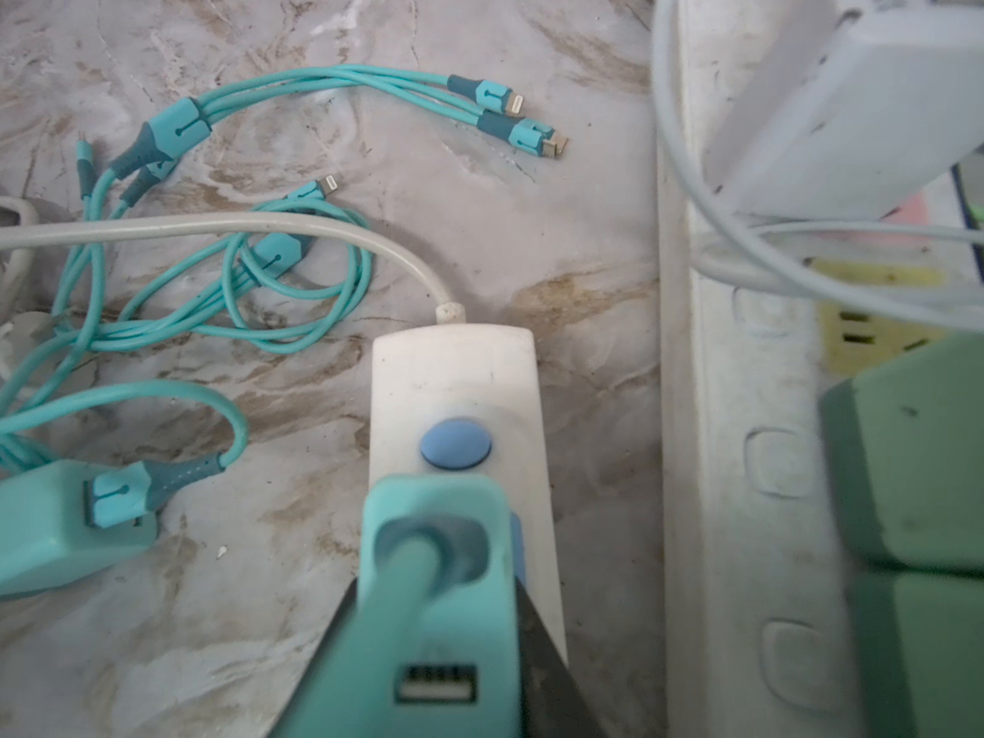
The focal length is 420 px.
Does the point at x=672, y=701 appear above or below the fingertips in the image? Below
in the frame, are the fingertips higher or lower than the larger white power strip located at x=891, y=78 Lower
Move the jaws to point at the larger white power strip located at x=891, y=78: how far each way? Right 9.7cm, up 9.7cm
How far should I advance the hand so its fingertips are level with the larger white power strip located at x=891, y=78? 4.4cm
